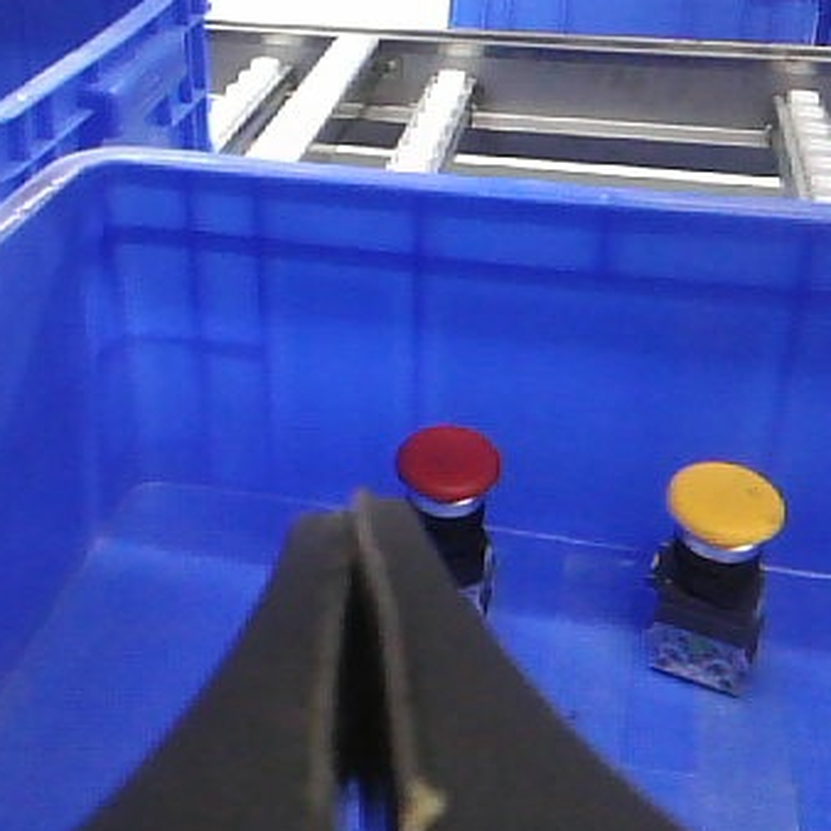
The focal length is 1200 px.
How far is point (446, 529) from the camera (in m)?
0.425
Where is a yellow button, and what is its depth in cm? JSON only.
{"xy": [724, 505], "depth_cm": 40.1}
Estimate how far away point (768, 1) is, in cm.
119.7
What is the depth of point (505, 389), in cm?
46.7
